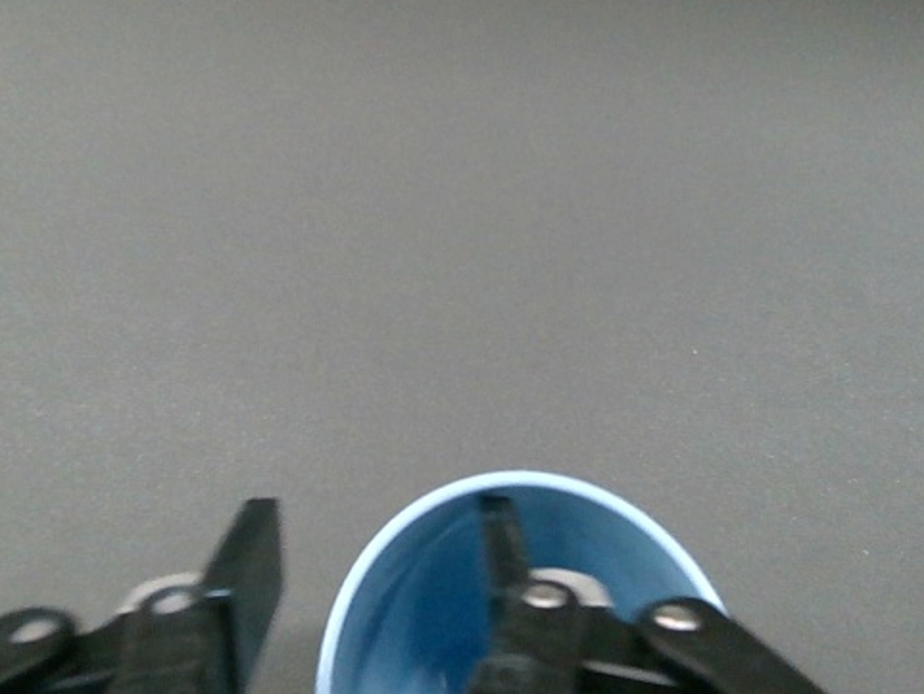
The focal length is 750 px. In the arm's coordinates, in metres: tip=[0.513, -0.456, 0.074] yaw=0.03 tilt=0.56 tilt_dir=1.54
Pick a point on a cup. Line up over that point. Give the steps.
Cup: at (406, 641)
Where the gripper would land: (381, 575)
Offset right in the image ≈ 0.006 m
Offset up in the image ≈ -0.013 m
Image right, in the arm's axes = (cos(yaw), sin(yaw)) = (cos(0.03), sin(0.03)) = (1.000, 0.030)
Image up, in the arm's axes = (-sin(yaw), cos(yaw)) = (-0.030, 1.000)
Move = offset right * image right + offset up * image up = 0.006 * (1.000, 0.030) + (-0.013) * (-0.030, 1.000) = (0.006, -0.013) m
New position = tip + move = (0.513, -0.456) + (0.006, -0.013) = (0.519, -0.469) m
Length of the move = sqrt(0.006^2 + (-0.013)^2) = 0.014 m
Already lined up (within 0.02 m)? 0.014 < 0.02, so yes
